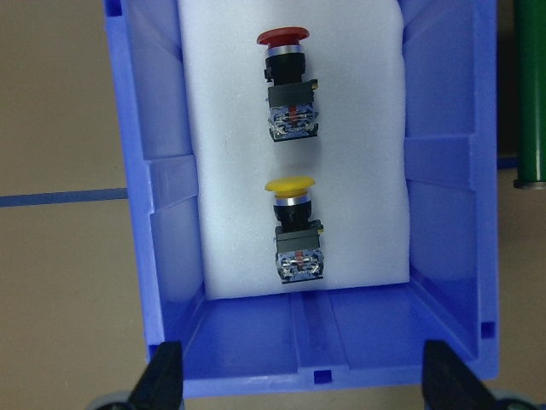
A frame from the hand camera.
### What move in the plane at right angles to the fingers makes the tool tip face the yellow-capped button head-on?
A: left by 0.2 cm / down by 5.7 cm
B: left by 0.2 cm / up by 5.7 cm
B

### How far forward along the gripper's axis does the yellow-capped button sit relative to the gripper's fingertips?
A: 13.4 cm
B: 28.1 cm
A

